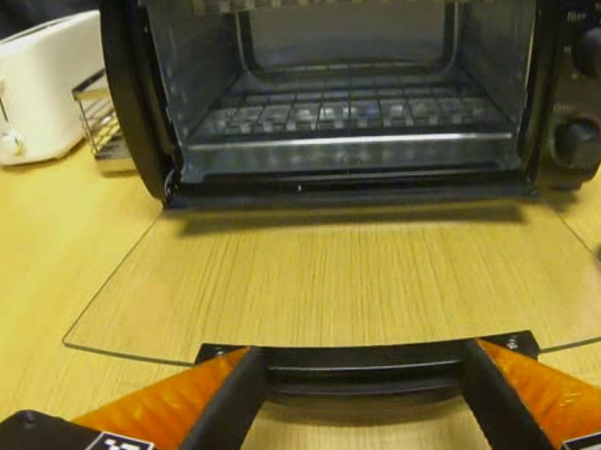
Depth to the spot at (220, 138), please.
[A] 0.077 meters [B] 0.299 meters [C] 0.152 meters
B
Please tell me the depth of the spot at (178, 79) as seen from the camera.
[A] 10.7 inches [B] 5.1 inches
A
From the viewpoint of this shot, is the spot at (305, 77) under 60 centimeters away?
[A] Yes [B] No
A
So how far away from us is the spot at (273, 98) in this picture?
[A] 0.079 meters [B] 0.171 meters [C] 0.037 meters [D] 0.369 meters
D
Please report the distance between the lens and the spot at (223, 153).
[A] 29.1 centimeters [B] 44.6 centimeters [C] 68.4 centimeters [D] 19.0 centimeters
A
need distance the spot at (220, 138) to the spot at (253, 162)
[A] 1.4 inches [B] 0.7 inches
A
